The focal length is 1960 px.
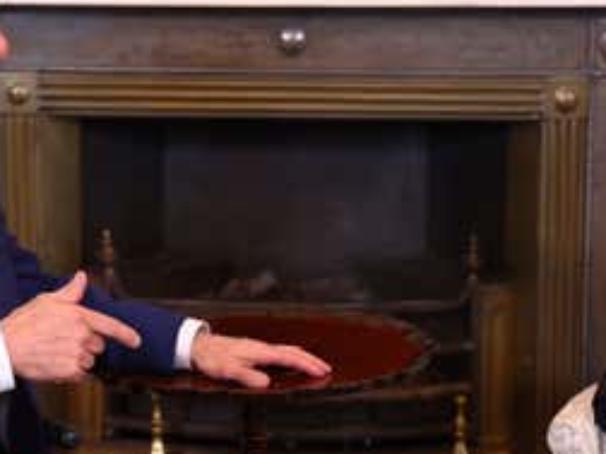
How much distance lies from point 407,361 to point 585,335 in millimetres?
1093

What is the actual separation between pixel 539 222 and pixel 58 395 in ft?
3.13

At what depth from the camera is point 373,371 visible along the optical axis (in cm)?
245

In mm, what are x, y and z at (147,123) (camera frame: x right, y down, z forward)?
(-303, -202, 3852)

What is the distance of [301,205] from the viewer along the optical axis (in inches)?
152

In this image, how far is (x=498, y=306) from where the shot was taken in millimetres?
3605

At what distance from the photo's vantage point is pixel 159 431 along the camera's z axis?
3.44m

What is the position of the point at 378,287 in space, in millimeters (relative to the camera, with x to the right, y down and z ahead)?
(146, 116, 3772)

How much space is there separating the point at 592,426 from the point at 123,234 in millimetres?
1583

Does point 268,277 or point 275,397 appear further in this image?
point 268,277

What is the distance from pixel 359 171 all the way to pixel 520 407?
59 centimetres

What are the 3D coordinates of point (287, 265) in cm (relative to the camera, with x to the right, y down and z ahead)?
(-3, 8, 387)

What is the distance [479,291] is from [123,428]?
2.33 feet

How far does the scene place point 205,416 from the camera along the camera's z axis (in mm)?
3632

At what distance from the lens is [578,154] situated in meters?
3.49

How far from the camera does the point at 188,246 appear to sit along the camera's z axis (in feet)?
12.8

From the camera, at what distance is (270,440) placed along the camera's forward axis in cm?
363

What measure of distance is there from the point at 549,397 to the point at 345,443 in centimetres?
39

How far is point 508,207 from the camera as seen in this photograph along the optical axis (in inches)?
147

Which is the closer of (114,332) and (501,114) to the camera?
(114,332)

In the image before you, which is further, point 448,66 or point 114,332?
point 448,66
